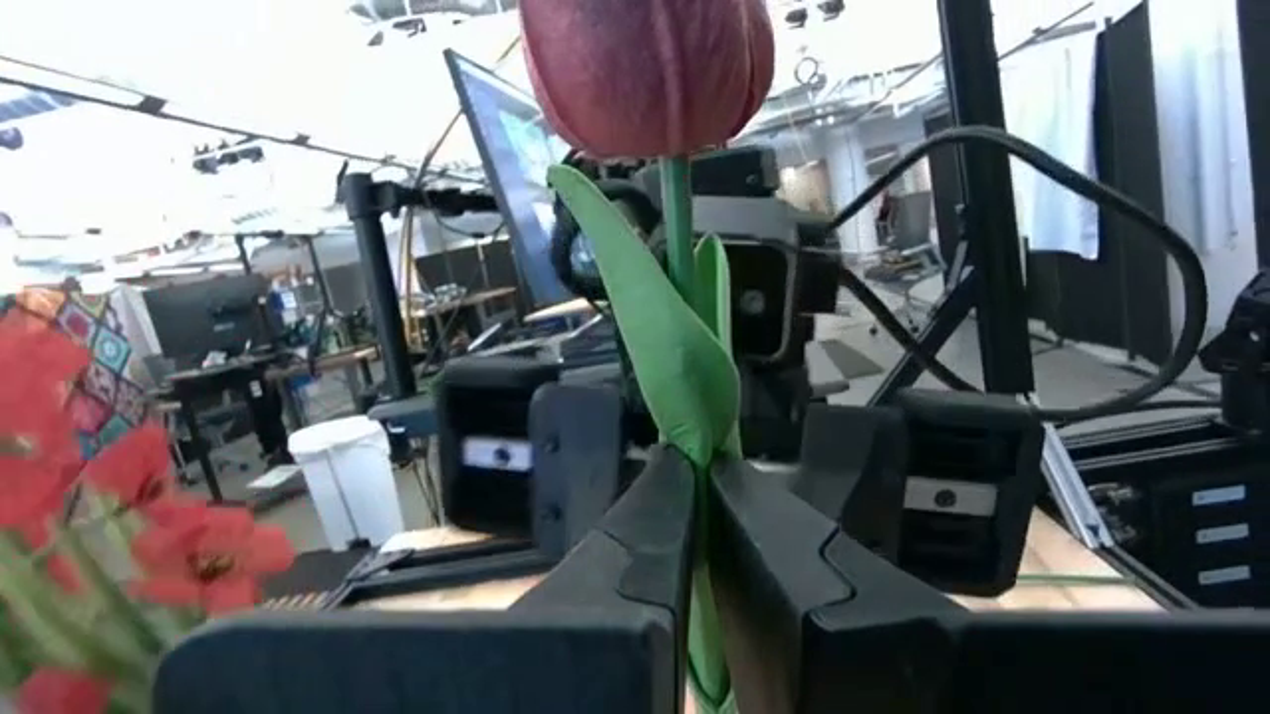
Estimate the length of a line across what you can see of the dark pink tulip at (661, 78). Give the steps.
Actual span ≈ 3.6 cm
Edges: (532, 78), (770, 78)
Span in pixels = 770 − 532 = 238 px
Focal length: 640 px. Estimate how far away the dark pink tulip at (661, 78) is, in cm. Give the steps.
Depth = focal length × actual span / span in pixels = 640 × 3.6 / 238 = 9.7 cm
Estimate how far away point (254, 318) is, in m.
3.980
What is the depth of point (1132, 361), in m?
3.286
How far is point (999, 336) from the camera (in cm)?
60.2
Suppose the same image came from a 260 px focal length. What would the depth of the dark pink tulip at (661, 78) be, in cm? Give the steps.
Depth = focal length × actual span / span in pixels = 260 × 3.6 / 238 = 3.9 cm
